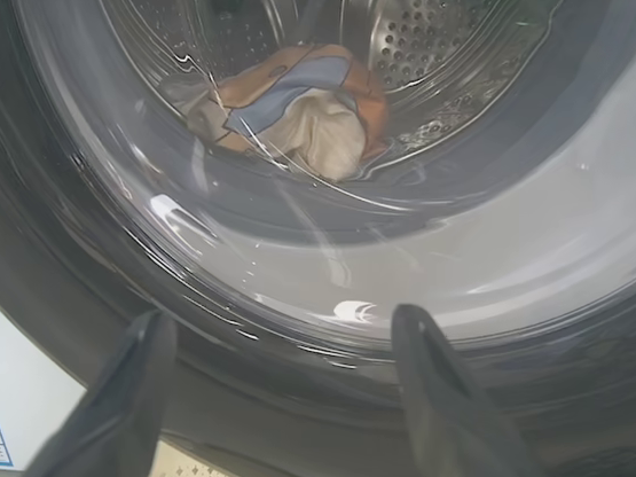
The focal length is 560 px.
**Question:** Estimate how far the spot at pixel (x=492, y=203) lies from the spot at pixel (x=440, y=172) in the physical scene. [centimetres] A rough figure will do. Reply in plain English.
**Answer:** Approximately 4 centimetres.

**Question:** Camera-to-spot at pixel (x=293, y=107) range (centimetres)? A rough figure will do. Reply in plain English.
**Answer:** The camera is 37 centimetres from the spot at pixel (x=293, y=107).

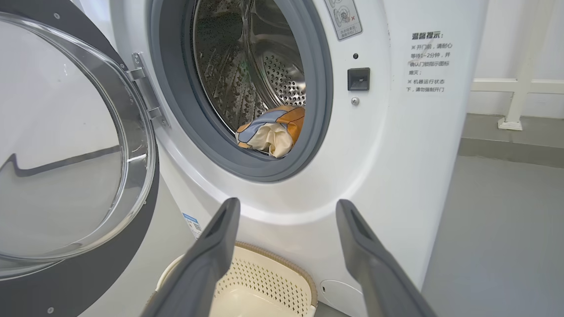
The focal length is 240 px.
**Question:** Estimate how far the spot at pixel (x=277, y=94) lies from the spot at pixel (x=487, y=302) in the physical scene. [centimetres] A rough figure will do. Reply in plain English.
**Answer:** Approximately 62 centimetres.

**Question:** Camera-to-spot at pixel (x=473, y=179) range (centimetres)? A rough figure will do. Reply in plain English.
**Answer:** The camera is 69 centimetres from the spot at pixel (x=473, y=179).

